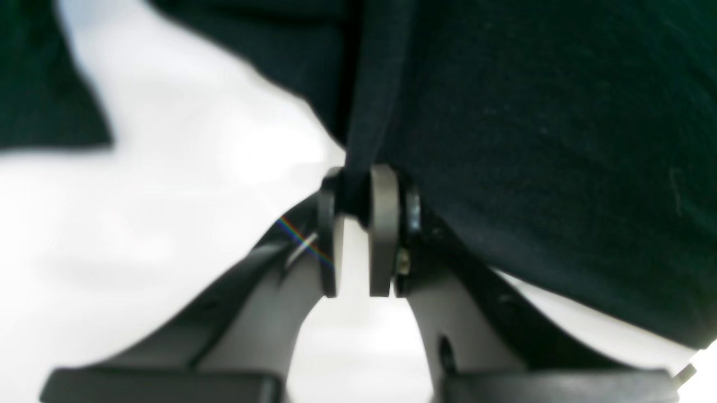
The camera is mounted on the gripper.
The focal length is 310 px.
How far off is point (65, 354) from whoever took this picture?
About 16.4 cm
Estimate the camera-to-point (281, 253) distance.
About 7.5 cm
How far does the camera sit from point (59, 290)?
About 14.7 cm
